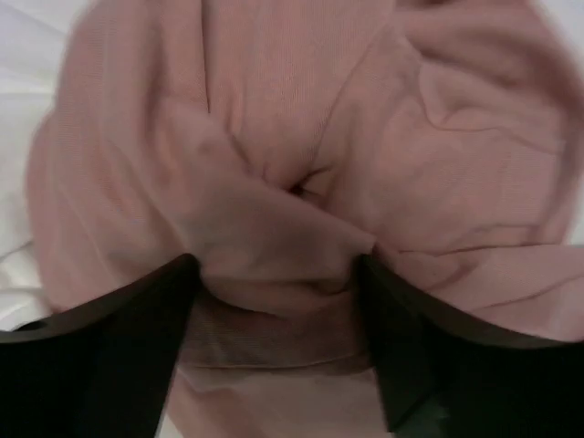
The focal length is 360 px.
What depth does the camera see pixel (421, 403) at? A rough figure will do. Answer in a sentence. Answer: The z-distance from the camera to pixel (421, 403) is 0.08 m.
What depth does the camera see pixel (313, 66) at? A rough figure will do. Answer in a sentence. Answer: The z-distance from the camera to pixel (313, 66) is 0.14 m.
What depth does the camera see pixel (37, 46) at? A rough figure will do. Answer in a sentence. Answer: The z-distance from the camera to pixel (37, 46) is 0.17 m.
What depth does the camera see pixel (37, 27) at? A rough figure will do. Answer in a sentence. Answer: The z-distance from the camera to pixel (37, 27) is 0.17 m.
